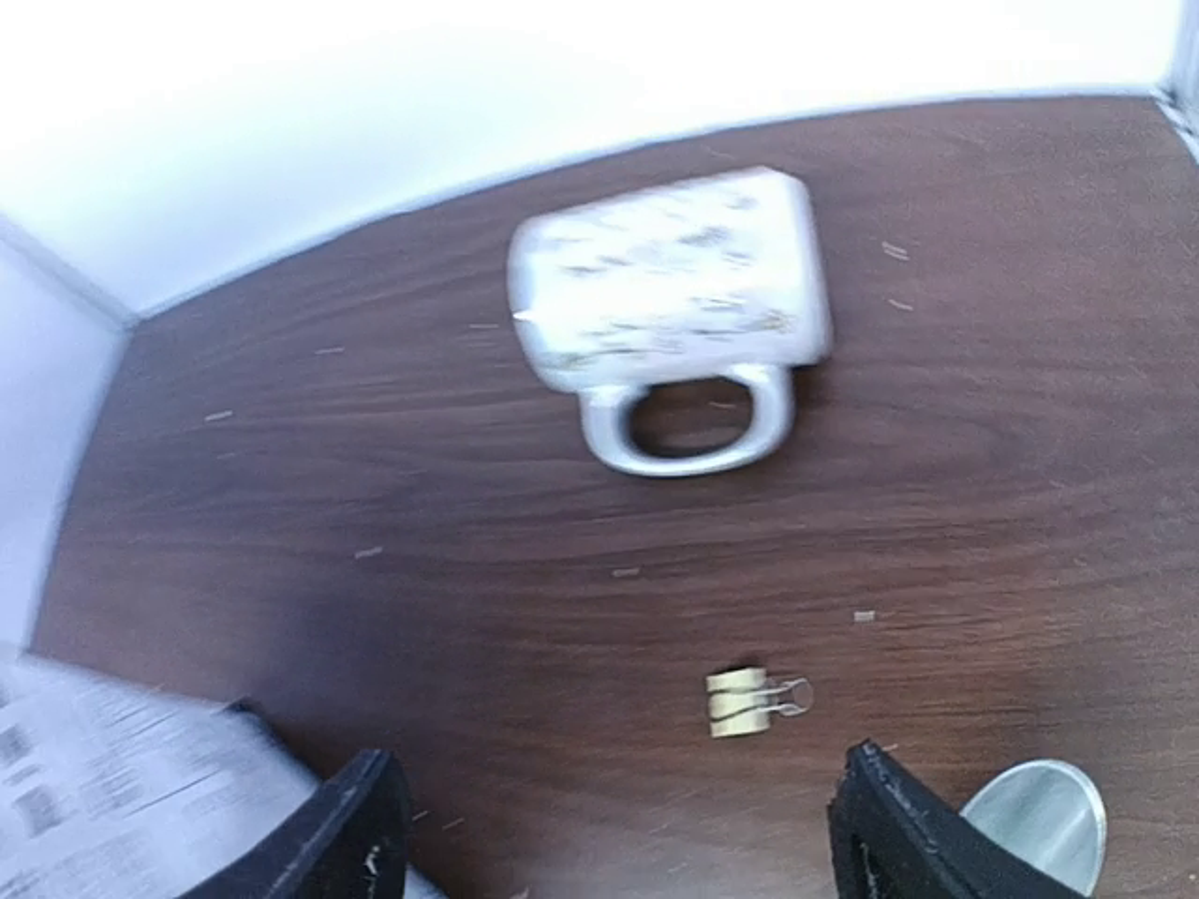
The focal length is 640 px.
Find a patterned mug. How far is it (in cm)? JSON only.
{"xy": [688, 280], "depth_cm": 24.0}
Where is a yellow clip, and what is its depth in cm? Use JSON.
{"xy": [742, 701], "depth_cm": 23.7}
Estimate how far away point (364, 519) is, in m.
0.360
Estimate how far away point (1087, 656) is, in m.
0.191
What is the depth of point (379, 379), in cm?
40.8
